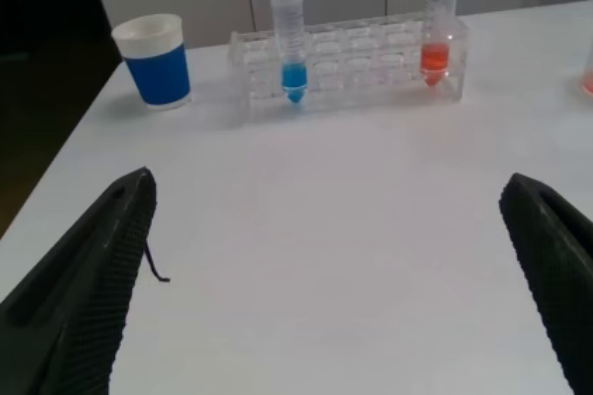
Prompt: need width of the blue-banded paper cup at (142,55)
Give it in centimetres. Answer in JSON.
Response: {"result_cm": 6.1}

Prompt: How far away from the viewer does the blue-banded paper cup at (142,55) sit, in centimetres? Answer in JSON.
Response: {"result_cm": 48.8}

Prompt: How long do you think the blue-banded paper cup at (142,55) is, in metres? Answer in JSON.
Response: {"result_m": 0.109}

